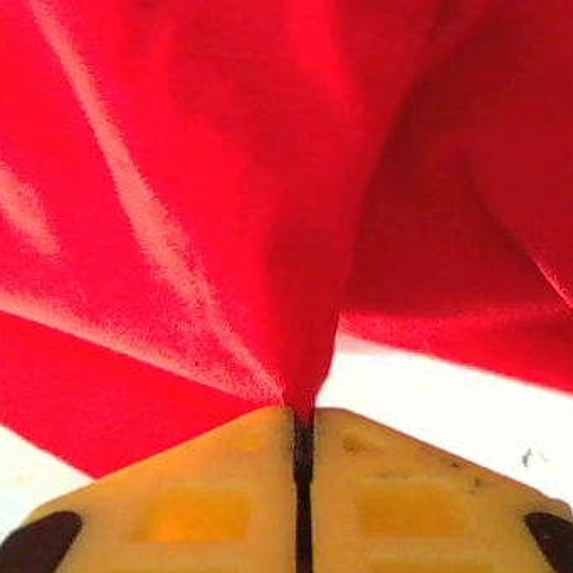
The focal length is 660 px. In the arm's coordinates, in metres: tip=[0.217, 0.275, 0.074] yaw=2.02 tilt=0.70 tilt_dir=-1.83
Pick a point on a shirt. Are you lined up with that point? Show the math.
Shirt: at (269, 86)
Spot straight below the gripper: (454, 348)
Offset right in the picture ≈ -0.035 m
Offset up in the picture ≈ 0.057 m
Picture right, in the arm's axes = (cos(yaw), sin(yaw)) = (cos(2.02), sin(2.02)) = (-0.434, 0.901)
Picture up, in the arm's axes = (-sin(yaw), cos(yaw)) = (-0.901, -0.434)
Move = offset right · picture right + offset up · picture up = -0.035 · (-0.434, 0.901) + 0.057 · (-0.901, -0.434) = (-0.036, -0.056) m
Target = tip + move = (0.217, 0.275) + (-0.036, -0.056) = (0.181, 0.219) m
Length of the move = √((-0.036)² + (-0.056)²) = 0.067 m
Lined up (within 0.02 m)? 0.067 ≥ 0.02, so no
